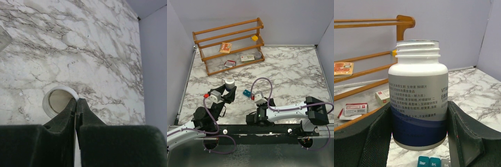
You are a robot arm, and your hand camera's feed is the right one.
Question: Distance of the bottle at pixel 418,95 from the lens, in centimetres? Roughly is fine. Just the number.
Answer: 11

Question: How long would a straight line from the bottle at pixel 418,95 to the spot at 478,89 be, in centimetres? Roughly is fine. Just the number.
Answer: 70

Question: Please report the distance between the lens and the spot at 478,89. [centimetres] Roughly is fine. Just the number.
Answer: 74

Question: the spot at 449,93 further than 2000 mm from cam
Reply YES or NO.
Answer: NO

